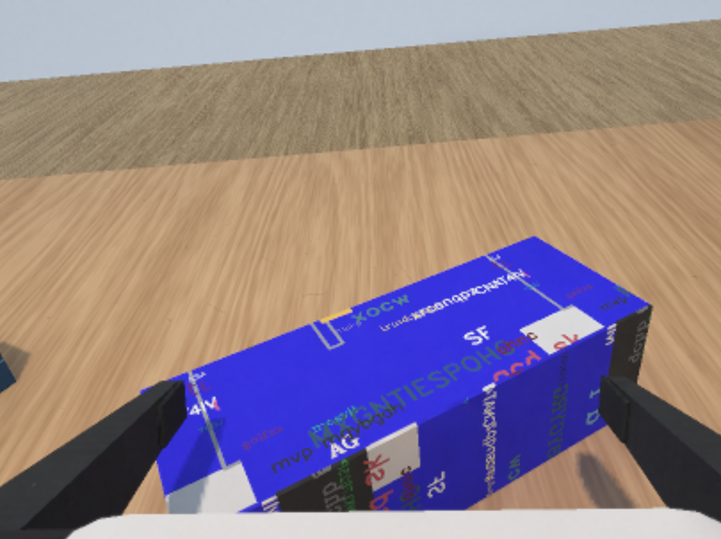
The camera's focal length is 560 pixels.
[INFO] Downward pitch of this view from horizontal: 33°
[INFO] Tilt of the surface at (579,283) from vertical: 90°
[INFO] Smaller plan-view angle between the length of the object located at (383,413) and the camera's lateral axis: 27°
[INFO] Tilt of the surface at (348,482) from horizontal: 90°
